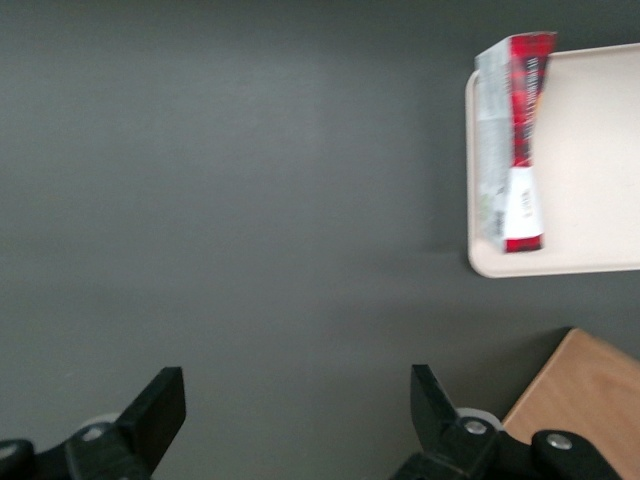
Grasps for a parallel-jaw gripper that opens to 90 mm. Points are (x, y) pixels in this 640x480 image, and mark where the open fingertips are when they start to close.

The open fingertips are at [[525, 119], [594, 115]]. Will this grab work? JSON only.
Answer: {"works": false, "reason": "finger_hits_object"}

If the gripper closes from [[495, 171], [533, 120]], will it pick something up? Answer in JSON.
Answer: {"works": false, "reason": "slips"}

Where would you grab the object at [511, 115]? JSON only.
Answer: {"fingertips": [[485, 158], [543, 133]]}

